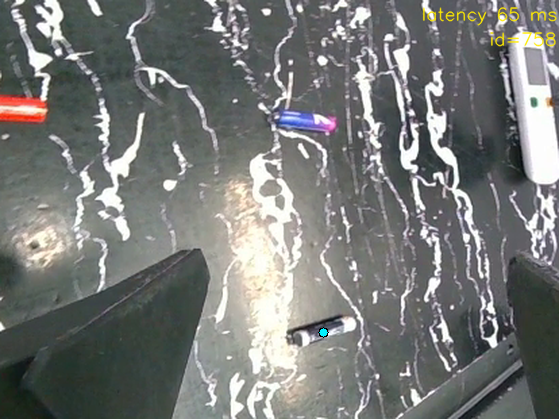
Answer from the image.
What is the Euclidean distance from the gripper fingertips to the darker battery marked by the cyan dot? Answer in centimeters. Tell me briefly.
The fingertips are 19.1 cm from the darker battery marked by the cyan dot.
